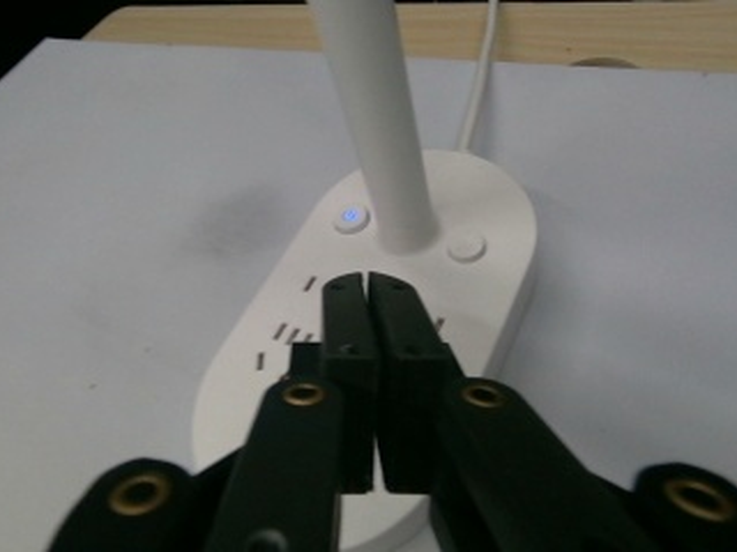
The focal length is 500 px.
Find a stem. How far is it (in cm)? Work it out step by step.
Position in the image: (378, 127)
Opposite edges: (349, 130), (413, 110)
Apparent size = √((413 − 349)² + (130 − 110)²) = 67 px
Actual size ≈ 2.1 cm
Distance = focal length × actual size / apparent size = 500 × 2.1 / 67 = 15.7 cm
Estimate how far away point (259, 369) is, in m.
0.192
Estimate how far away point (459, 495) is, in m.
0.063
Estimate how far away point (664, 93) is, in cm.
24.0
